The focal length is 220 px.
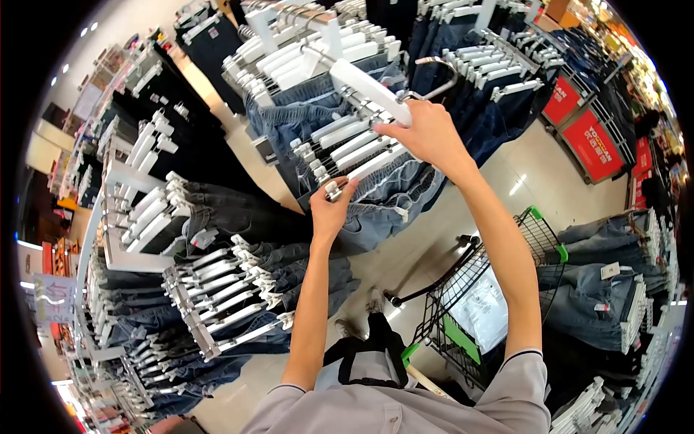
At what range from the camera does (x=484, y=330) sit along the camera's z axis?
0.882 meters

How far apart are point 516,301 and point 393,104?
337 mm

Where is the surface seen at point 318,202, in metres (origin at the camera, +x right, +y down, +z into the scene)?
(-0.075, -0.055, 0.415)

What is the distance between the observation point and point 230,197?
448 mm

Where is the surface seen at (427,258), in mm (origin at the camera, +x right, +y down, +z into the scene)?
(502, 197, 1528)

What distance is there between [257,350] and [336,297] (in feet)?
1.004

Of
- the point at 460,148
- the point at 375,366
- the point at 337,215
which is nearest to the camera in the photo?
the point at 460,148

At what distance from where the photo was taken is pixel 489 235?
0.267m

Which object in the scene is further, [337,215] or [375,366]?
[375,366]

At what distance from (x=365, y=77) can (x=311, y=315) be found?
15.98 inches

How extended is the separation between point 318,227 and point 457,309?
890mm

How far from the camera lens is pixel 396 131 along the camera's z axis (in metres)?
0.289

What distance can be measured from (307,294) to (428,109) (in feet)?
1.235

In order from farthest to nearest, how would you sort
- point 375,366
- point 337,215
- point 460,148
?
1. point 375,366
2. point 337,215
3. point 460,148

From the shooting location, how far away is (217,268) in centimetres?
41.4

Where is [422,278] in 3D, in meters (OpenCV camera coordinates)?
(0.447, 0.326, 1.459)

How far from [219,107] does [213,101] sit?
0.527ft

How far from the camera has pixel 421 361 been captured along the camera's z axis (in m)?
1.312

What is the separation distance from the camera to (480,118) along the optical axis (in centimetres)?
55.3

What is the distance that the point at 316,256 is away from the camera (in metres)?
0.419

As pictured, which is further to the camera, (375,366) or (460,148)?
(375,366)

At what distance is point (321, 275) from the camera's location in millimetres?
421
